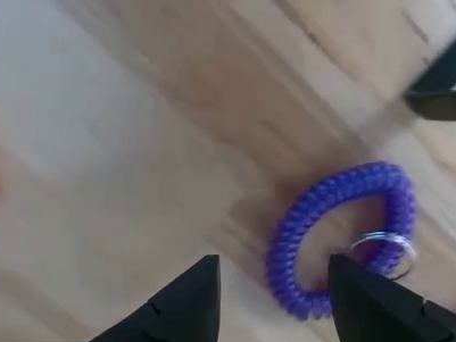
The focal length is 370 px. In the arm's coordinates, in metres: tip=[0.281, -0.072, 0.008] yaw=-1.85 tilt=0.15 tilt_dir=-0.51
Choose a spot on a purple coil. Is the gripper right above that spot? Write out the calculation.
Purple coil: pixel (379, 177)
Going straight down, the gripper lands at: (275, 246)
Error right in the image ≈ 0.035 m
Error up in the image ≈ 0.024 m
Image right, in the arm's axes = (cos(yaw), sin(yaw)) = (cos(-1.85), sin(-1.85)) = (-0.276, -0.961)
Image up, in the arm's axes = (-sin(yaw), cos(yaw)) = (0.961, -0.276)
Move = error right × image right + error up × image up = 0.035 × (-0.276, -0.961) + 0.024 × (0.961, -0.276) = (0.013, -0.040) m
Goal = tip + move = (0.281, -0.072) + (0.013, -0.040) = (0.294, -0.112) m
Length of the move = √(0.013² + (-0.040)²) = 0.042 m
Lined up (within 0.02 m)? 0.042 ≥ 0.02, so no
